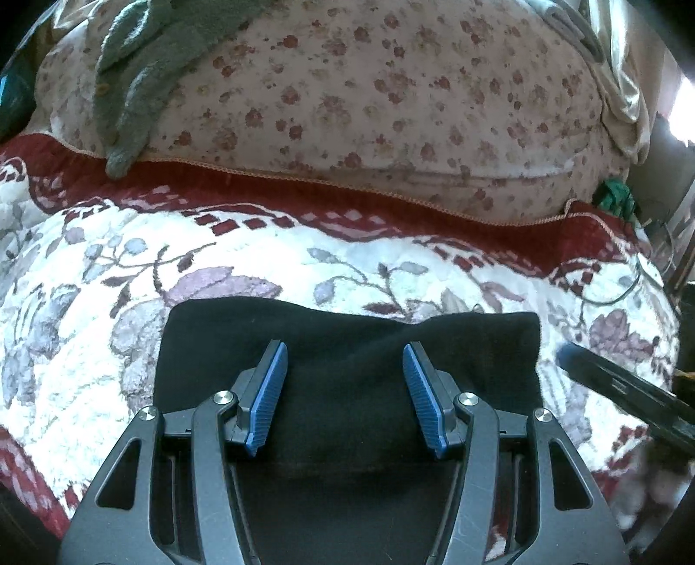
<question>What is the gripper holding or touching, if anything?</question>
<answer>A black fabric item</answer>
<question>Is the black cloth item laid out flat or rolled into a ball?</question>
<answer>Laid out flat</answer>
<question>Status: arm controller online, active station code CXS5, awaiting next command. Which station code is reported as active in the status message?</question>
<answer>The active station code is CXS5.</answer>
<question>Need the camera-distance difference: the spot at pixel (541, 354) minus the point at (348, 343). Roughly is fine. Spell it out.</question>
<answer>Ten centimetres.</answer>
<question>Give me the depth of the spot at pixel (481, 282). Roughly is fine. Spell it out.</question>
<answer>Twenty-nine centimetres.</answer>
<question>Please report the distance between the lens and the red border strip at (304, 196). Roughly is fine. Spell it out.</question>
<answer>Thirty-four centimetres.</answer>
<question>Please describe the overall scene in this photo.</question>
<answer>Two dark gripper clamps with blue pads are positioned over a piece of black fabric on a floral blanket with red edging. Behind it is a large mound covered in pale fabric with a reddish floral print, with a fuzzy grey-green item draped over it at the upper left. Bright light enters at the right edge.</answer>
